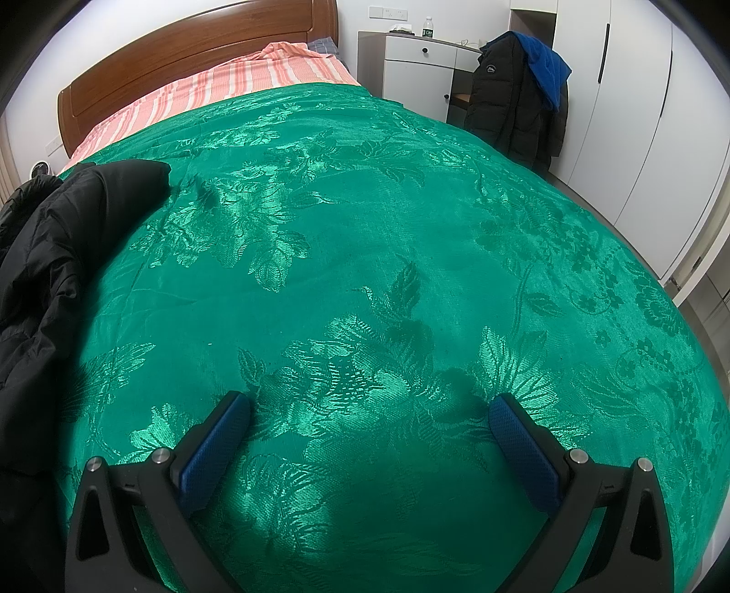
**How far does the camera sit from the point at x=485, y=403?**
About 4.3 inches.

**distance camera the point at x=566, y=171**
About 60.0 inches.

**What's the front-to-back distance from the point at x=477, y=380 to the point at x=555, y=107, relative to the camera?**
About 37.1 inches.

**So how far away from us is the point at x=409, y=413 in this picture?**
About 4.1 inches.

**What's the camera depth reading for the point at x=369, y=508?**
About 3.2 inches.

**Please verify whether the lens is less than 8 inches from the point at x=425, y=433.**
Yes.

